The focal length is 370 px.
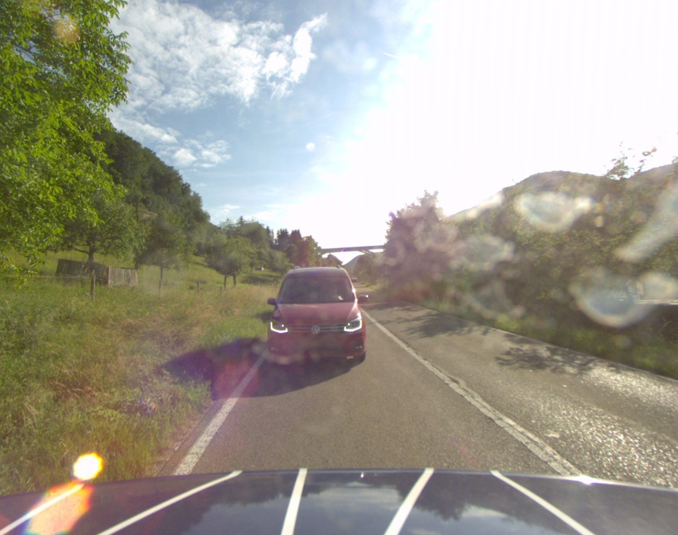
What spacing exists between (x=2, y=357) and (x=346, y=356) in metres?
5.32

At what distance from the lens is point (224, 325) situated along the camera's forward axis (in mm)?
10620

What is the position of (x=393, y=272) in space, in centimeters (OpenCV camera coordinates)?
(502, 58, 3664)

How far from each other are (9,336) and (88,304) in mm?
3992

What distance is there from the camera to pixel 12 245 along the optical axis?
802 cm

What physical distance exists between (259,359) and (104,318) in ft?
11.9

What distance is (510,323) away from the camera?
37.1 feet

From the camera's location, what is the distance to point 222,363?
6.68m

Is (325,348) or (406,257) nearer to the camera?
(325,348)

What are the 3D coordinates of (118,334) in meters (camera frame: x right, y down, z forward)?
(-4.41, 1.33, 6.99)

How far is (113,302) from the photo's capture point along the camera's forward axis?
10.4 meters

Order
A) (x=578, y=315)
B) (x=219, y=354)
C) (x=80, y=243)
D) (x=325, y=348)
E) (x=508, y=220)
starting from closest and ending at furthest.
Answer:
(x=325, y=348)
(x=219, y=354)
(x=578, y=315)
(x=80, y=243)
(x=508, y=220)

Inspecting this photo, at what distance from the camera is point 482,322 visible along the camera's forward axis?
1205 centimetres

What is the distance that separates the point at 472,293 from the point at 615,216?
9.25 meters

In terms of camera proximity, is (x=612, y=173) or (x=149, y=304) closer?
(x=149, y=304)

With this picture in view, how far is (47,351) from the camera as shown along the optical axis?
5.74 m

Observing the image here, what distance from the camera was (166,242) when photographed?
75.4 feet

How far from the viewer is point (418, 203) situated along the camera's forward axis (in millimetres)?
34529

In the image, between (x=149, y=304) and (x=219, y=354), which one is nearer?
(x=219, y=354)

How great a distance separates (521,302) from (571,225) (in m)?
6.85

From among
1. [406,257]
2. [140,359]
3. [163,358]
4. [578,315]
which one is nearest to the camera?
[140,359]

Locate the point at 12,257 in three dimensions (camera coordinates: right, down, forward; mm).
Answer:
(-7664, -234, 8053)

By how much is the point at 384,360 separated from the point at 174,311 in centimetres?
636
